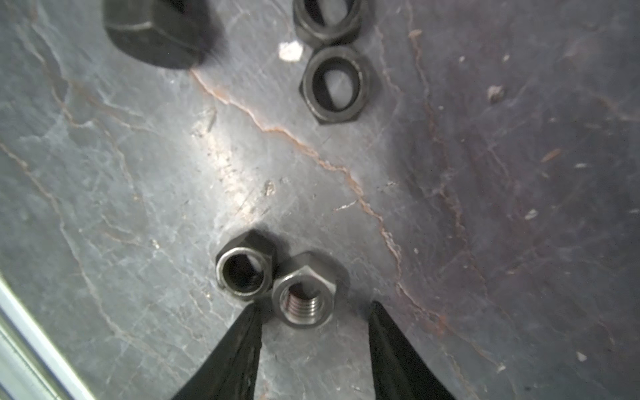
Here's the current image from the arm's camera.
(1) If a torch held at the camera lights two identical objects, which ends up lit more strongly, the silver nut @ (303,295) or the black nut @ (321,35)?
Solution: the black nut
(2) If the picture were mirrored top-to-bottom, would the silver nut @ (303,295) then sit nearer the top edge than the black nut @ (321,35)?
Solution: yes
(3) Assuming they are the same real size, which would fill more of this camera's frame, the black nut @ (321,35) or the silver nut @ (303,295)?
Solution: the black nut
